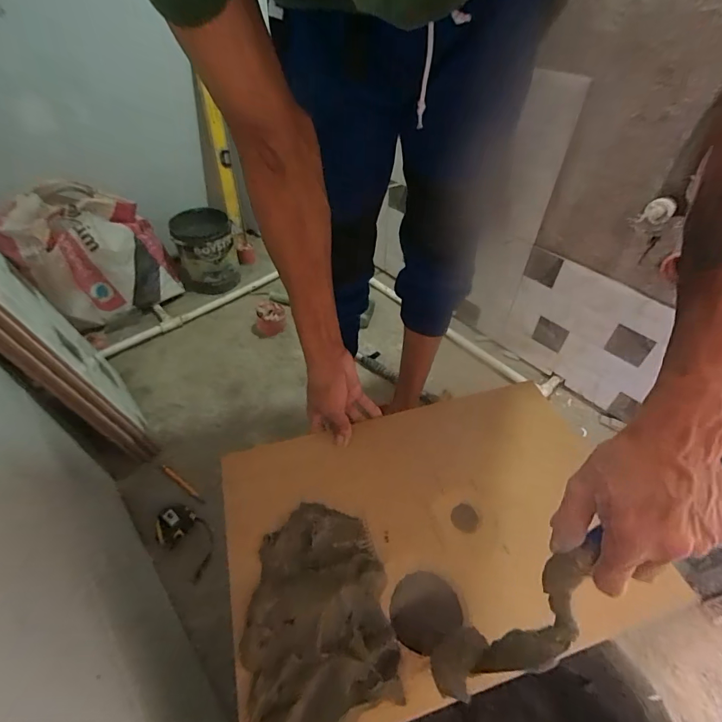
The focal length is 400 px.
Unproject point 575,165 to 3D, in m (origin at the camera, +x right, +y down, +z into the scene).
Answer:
(0.398, -0.362, 0.734)

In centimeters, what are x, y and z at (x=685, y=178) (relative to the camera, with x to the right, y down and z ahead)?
(52.3, -29.5, 63.8)

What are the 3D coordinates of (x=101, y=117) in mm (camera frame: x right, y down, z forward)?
(-763, -715, 1163)

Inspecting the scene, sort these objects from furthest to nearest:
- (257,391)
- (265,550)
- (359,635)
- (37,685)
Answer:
(257,391)
(37,685)
(265,550)
(359,635)

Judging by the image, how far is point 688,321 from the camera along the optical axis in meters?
0.270

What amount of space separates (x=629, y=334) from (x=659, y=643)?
54.5cm

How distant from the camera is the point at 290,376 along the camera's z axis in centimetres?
103.1

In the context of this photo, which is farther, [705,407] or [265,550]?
[265,550]

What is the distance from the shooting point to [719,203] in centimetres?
25.1

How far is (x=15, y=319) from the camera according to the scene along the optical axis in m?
0.572

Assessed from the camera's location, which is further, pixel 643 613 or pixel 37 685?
pixel 643 613

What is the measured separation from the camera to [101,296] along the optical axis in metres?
1.140

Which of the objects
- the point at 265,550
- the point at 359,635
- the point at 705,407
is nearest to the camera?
the point at 705,407

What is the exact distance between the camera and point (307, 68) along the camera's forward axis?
451 millimetres

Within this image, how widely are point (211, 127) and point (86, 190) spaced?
40.8 cm

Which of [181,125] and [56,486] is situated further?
[181,125]

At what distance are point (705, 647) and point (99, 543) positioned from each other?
41.54 inches

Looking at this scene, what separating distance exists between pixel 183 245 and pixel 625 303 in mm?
1187

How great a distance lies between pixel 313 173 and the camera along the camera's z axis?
15.25 inches

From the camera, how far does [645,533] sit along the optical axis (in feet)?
0.856

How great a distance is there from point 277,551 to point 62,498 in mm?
472

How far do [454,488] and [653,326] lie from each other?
594 mm

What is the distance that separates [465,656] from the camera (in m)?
0.314
